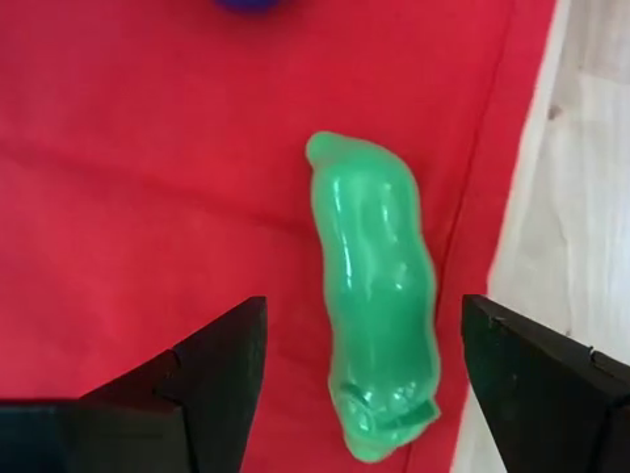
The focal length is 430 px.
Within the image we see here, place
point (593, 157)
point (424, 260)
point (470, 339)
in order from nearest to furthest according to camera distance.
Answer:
point (470, 339) → point (424, 260) → point (593, 157)

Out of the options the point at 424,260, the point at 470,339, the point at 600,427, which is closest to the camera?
the point at 600,427

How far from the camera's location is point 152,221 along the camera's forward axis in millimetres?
127

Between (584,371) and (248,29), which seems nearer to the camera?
(584,371)

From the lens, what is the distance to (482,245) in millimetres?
127

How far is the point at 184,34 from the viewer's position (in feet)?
0.444

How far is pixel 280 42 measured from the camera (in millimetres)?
135

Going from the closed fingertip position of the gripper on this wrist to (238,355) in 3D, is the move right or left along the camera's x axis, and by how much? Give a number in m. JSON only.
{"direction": "left", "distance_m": 0.024}

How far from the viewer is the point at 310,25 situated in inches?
5.33

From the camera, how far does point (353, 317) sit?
10.6cm

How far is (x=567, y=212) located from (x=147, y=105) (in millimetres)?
133

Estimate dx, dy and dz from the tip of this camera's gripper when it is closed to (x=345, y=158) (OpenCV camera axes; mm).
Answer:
(-2, -41, 2)

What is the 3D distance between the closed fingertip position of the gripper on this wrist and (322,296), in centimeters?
1.9

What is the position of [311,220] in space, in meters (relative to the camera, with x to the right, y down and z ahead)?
(-0.001, -0.005, 0.130)

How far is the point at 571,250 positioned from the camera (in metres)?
0.125

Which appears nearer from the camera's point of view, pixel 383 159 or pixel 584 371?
pixel 584 371

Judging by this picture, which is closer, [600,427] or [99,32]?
[600,427]

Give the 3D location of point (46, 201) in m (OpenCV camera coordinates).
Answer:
(-0.082, -0.011, 0.128)

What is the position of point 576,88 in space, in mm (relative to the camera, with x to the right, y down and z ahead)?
(82, -46, 133)

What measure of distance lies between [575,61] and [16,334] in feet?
0.624

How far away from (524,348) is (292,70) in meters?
0.103

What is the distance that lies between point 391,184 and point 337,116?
3.7cm

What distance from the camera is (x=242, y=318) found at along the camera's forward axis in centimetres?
8.8

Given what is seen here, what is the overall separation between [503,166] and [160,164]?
4.12 inches

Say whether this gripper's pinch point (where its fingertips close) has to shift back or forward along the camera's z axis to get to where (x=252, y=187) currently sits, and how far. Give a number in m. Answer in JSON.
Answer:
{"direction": "forward", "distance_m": 0.019}

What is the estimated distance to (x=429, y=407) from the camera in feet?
0.343

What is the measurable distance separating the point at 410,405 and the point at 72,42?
0.484 feet
